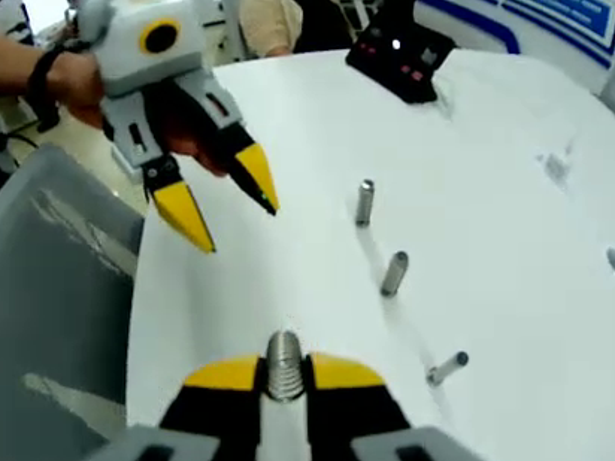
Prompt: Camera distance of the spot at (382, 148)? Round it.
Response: about 41 cm

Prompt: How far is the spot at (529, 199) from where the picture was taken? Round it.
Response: about 35 cm

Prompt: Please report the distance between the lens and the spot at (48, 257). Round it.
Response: about 23 cm

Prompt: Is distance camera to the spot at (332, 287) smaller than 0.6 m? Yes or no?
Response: yes

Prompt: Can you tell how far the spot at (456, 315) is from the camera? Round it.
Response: about 26 cm

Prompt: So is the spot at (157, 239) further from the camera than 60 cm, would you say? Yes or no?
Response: no

